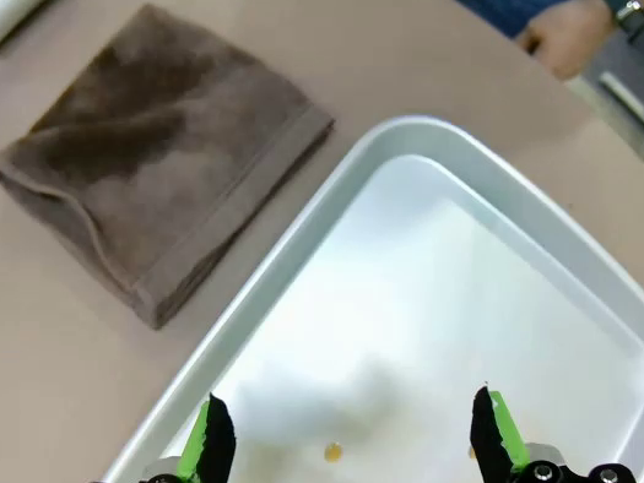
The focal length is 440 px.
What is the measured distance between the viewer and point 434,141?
0.27m

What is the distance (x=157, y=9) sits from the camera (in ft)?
0.89

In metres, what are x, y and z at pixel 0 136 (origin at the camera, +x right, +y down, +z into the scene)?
(-0.228, -0.078, 0.256)

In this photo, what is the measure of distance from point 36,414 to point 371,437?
203 mm

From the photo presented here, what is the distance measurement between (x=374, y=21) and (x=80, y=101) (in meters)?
0.21

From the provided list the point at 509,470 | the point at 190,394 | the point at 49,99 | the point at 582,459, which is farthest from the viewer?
the point at 49,99

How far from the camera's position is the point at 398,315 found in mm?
254

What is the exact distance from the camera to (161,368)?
235mm

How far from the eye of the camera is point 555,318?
10.42 inches

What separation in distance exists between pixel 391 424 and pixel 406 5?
0.30m

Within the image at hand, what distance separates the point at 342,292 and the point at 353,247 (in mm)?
27

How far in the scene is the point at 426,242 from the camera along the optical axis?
26.6 centimetres

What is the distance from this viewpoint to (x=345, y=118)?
0.924ft

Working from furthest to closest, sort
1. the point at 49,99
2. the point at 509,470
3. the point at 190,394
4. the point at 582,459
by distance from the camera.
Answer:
1. the point at 49,99
2. the point at 582,459
3. the point at 190,394
4. the point at 509,470

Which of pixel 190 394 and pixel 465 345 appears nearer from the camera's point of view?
pixel 190 394

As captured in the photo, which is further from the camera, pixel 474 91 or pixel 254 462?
pixel 474 91

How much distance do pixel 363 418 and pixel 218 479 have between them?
0.13m

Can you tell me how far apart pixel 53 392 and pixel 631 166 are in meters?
0.45

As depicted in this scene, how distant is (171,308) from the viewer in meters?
0.24

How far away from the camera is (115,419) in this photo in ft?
0.74

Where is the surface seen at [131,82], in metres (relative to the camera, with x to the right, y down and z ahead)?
(-0.123, -0.104, 0.261)

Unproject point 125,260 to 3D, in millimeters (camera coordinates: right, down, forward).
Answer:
(-108, 9, 231)

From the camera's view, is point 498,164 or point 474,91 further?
point 474,91
